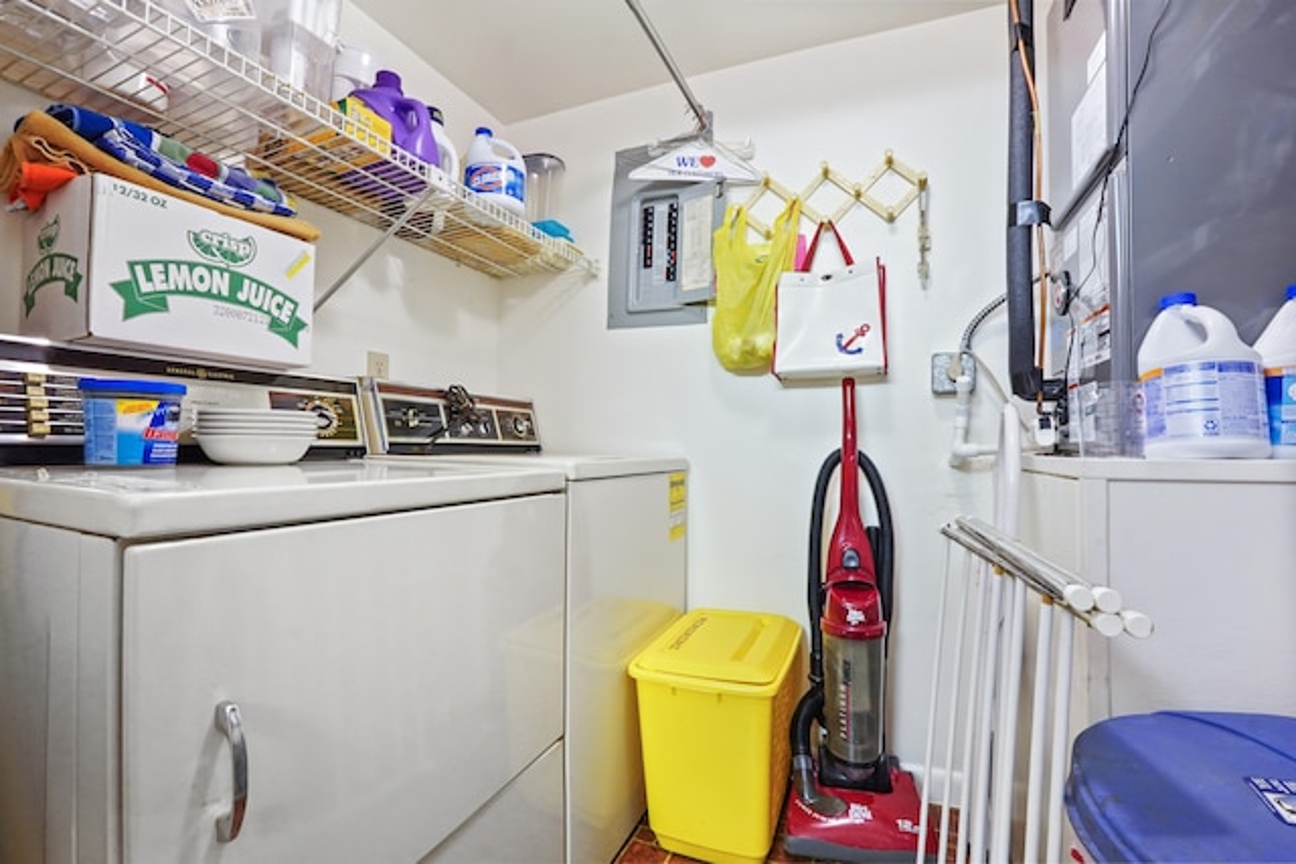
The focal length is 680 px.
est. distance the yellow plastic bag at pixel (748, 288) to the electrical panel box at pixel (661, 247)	0.32 m.
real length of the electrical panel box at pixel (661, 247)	0.48 m.
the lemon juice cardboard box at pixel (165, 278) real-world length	0.47 m.
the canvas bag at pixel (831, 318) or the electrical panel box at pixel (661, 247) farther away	The electrical panel box.
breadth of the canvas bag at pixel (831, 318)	0.27 m.
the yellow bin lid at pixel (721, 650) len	0.36 m.
